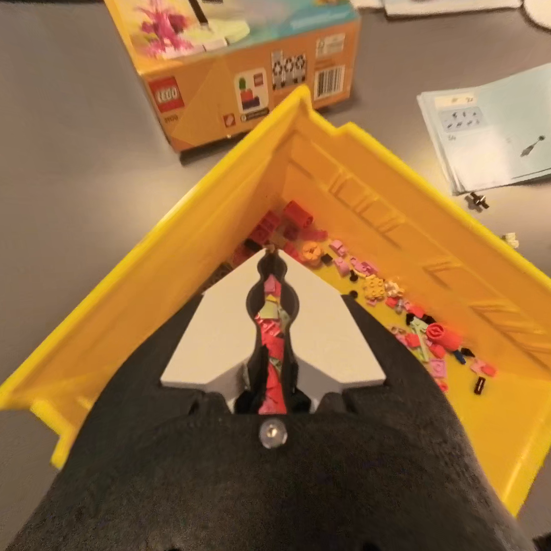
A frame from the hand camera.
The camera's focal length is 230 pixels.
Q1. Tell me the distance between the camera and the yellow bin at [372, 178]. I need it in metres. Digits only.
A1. 0.15

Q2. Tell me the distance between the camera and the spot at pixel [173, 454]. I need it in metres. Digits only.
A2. 0.05

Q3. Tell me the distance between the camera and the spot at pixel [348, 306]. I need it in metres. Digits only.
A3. 0.09

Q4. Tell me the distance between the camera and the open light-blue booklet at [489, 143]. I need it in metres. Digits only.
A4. 0.26

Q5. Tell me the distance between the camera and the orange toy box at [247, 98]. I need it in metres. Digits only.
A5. 0.20

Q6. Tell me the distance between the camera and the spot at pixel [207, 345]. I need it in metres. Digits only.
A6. 0.07

